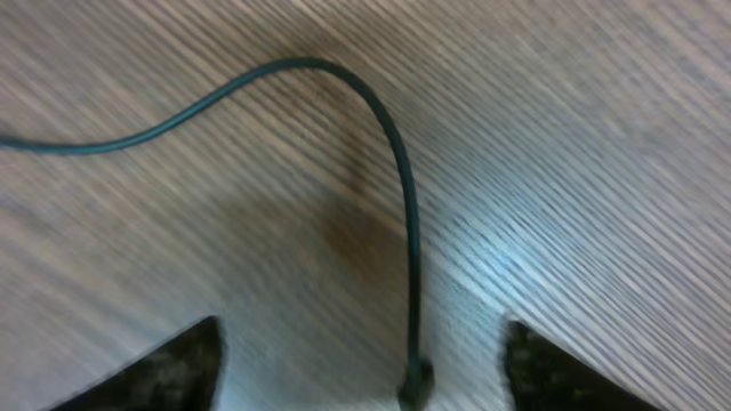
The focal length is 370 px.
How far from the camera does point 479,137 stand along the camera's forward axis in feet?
0.477

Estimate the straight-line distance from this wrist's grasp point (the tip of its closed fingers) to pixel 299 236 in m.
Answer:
0.060

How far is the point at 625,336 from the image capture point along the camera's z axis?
14.7cm

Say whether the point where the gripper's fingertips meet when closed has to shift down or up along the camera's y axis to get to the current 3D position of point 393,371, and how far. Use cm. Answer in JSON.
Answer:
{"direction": "down", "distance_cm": 3.2}

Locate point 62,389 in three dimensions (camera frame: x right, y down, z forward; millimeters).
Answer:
(-121, 73, 146)

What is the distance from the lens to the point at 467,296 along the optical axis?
0.146 metres

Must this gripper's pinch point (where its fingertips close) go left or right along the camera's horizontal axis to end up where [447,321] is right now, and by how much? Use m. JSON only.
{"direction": "right", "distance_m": 0.033}

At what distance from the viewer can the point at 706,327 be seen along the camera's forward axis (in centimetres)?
14.8

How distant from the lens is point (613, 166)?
14.6 cm

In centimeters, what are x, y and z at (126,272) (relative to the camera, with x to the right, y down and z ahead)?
(-9.5, 2.6, 14.5)

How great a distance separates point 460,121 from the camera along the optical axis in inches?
5.71

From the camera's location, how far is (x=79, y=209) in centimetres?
14.4

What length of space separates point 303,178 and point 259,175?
1.7 cm

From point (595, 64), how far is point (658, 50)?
2.6cm

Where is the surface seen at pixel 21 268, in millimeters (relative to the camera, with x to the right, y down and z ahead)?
(-136, 25, 145)

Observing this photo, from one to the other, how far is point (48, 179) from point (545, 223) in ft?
0.643

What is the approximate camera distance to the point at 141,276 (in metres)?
0.145

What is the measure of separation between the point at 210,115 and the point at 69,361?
0.112 m

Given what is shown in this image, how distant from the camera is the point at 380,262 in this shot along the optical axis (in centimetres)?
14.6

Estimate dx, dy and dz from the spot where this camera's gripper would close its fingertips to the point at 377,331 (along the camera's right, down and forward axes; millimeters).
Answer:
(5, 16, 51)

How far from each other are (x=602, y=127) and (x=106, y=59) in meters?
0.197
